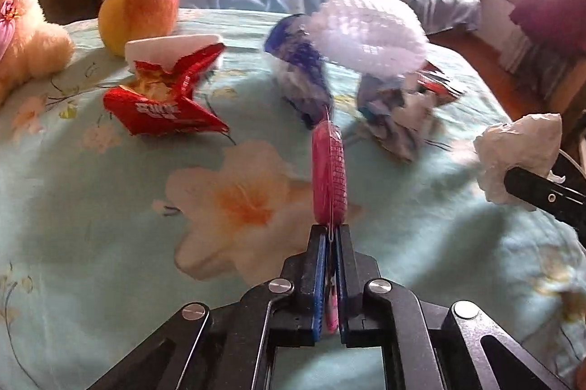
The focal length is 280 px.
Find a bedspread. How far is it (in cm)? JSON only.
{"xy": [90, 212], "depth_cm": 11.9}
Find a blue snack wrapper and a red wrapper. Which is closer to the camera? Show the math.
Blue snack wrapper: pixel (298, 68), depth ≈ 18.2 cm
Red wrapper: pixel (142, 114), depth ≈ 14.2 cm
Compare the depths: 14.2 < 18.2
Answer: red wrapper
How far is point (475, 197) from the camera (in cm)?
19.1
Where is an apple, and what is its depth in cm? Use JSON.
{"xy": [142, 9], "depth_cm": 18.5}
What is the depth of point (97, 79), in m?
0.191
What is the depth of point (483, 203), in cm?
18.8
